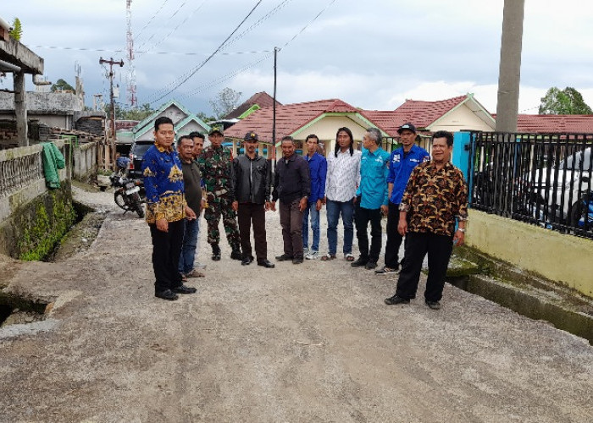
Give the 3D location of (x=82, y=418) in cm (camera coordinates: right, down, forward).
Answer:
(-131, 127, 327)

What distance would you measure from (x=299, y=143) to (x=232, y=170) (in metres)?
13.5

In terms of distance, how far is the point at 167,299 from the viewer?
5707 mm

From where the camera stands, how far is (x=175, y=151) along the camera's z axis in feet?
18.5

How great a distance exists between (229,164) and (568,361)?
4.60 m

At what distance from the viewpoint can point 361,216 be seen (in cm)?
726

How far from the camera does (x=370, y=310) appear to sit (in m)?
5.48

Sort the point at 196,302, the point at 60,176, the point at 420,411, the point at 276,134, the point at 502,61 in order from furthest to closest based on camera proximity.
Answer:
1. the point at 276,134
2. the point at 60,176
3. the point at 502,61
4. the point at 196,302
5. the point at 420,411

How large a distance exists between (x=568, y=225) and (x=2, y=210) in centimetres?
729

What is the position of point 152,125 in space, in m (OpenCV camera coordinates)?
(-10.69, -6.36, 39.38)

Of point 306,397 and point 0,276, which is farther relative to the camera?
point 0,276

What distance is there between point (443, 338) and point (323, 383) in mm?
1472

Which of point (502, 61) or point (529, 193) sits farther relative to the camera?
point (502, 61)

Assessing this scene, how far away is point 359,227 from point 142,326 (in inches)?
135

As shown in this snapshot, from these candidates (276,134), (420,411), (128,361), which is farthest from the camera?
(276,134)

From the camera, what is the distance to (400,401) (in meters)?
3.56

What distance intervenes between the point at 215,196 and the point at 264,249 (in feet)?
3.26

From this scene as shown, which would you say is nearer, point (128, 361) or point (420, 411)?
point (420, 411)

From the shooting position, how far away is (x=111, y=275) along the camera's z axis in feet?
22.0

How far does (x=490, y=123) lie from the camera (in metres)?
26.7

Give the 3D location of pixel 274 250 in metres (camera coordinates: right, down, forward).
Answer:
(-0.36, 0.64, 8.60)

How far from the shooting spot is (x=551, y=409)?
11.5 ft

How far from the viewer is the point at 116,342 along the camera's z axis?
447 cm
